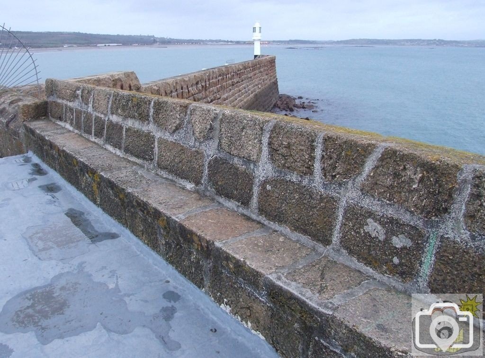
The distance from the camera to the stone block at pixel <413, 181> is 3.1 m.
